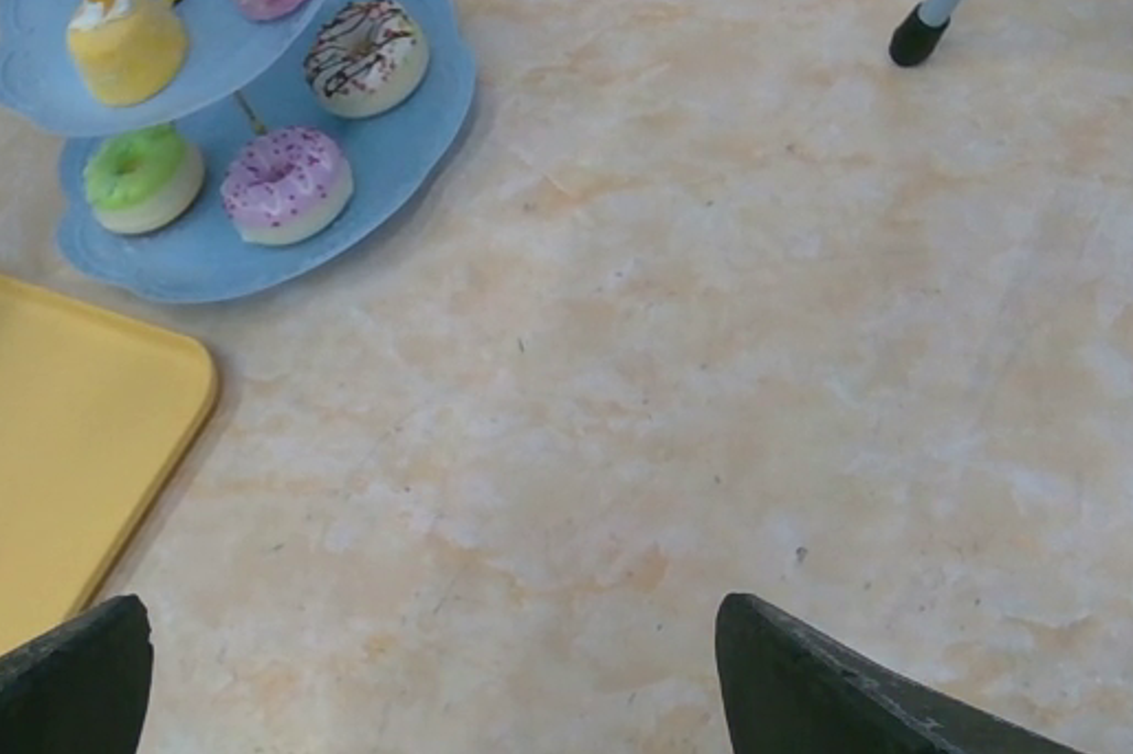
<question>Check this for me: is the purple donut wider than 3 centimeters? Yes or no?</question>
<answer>Yes</answer>
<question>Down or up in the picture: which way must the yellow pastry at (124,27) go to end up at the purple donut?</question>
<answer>down</answer>
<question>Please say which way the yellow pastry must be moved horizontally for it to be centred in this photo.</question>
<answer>right</answer>
